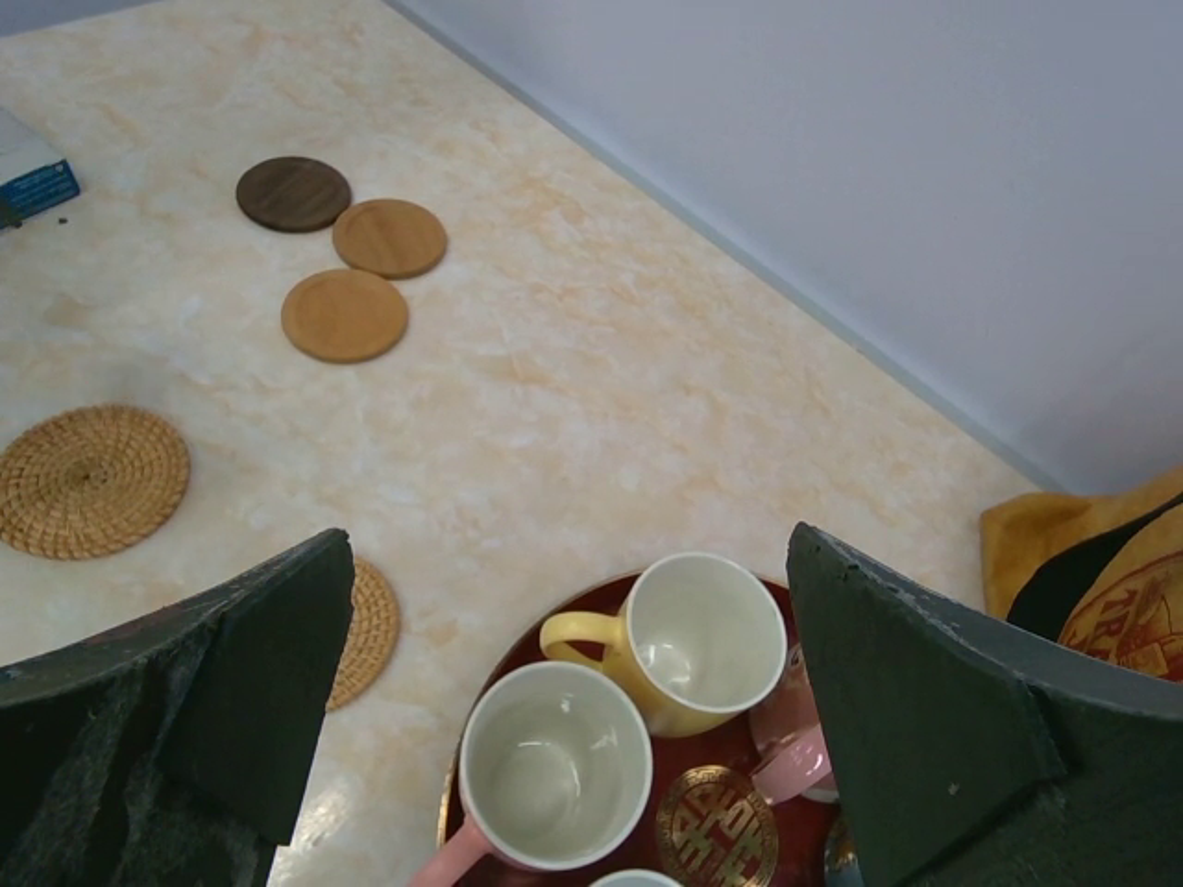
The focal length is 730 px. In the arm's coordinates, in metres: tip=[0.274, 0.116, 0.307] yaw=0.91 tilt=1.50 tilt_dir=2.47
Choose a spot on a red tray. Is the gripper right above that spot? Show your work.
Red tray: pixel (708, 832)
Going straight down, the gripper lands at: (479, 764)
Error right in the image ≈ 0.134 m
Error up in the image ≈ -0.011 m
Image right, in the arm's axes = (cos(yaw), sin(yaw)) = (cos(0.91), sin(0.91)) = (0.614, 0.790)
Image up, in the arm's axes = (-sin(yaw), cos(yaw)) = (-0.790, 0.614)
Move = error right × image right + error up × image up = 0.134 × (0.614, 0.790) + (-0.011) × (-0.790, 0.614) = (0.091, 0.099) m
Goal = tip + move = (0.274, 0.116) + (0.091, 0.099) = (0.365, 0.215) m
Distance to move = √(0.091² + 0.099²) = 0.134 m
Lined up (within 0.02 m)? 0.134 ≥ 0.02, so no
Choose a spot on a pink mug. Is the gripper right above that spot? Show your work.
Pink mug: pixel (786, 753)
Going straight down, the gripper lands at: (479, 764)
Error right in the image ≈ 0.135 m
Error up in the image ≈ 0.009 m
Image right, in the arm's axes = (cos(yaw), sin(yaw)) = (cos(0.91), sin(0.91)) = (0.614, 0.790)
Image up, in the arm's axes = (-sin(yaw), cos(yaw)) = (-0.790, 0.614)
Move = error right × image right + error up × image up = 0.135 × (0.614, 0.790) + 0.009 × (-0.790, 0.614) = (0.076, 0.112) m
Goal = tip + move = (0.274, 0.116) + (0.076, 0.112) = (0.350, 0.228) m
Distance to move = √(0.076² + 0.112²) = 0.135 m
Lined up (within 0.02 m)? 0.135 ≥ 0.02, so no
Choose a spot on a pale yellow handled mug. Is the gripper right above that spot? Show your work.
Pale yellow handled mug: pixel (695, 645)
Going straight down, the gripper lands at: (479, 764)
Error right in the image ≈ 0.123 m
Error up in the image ≈ 0.083 m
Image right, in the arm's axes = (cos(yaw), sin(yaw)) = (cos(0.91), sin(0.91)) = (0.614, 0.790)
Image up, in the arm's axes = (-sin(yaw), cos(yaw)) = (-0.790, 0.614)
Move = error right × image right + error up × image up = 0.123 × (0.614, 0.790) + 0.083 × (-0.790, 0.614) = (0.010, 0.148) m
Goal = tip + move = (0.274, 0.116) + (0.010, 0.148) = (0.284, 0.264) m
Distance to move = √(0.010² + 0.148²) = 0.148 m
Lined up (within 0.02 m)? 0.148 ≥ 0.02, so no
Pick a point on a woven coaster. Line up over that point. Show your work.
Woven coaster: pixel (97, 475)
Going straight down, the gripper lands at: (479, 764)
Error right in the image ≈ -0.240 m
Error up in the image ≈ 0.170 m
Image right, in the arm's axes = (cos(yaw), sin(yaw)) = (cos(0.91), sin(0.91)) = (0.614, 0.790)
Image up, in the arm's axes = (-sin(yaw), cos(yaw)) = (-0.790, 0.614)
Move = error right × image right + error up × image up = -0.240 × (0.614, 0.790) + 0.170 × (-0.790, 0.614) = (-0.282, -0.085) m
Goal = tip + move = (0.274, 0.116) + (-0.282, -0.085) = (-0.008, 0.031) m
Distance to move = √((-0.282)² + (-0.085)²) = 0.295 m
Lined up before moving (within 0.02 m)? 0.295 ≥ 0.02, so no
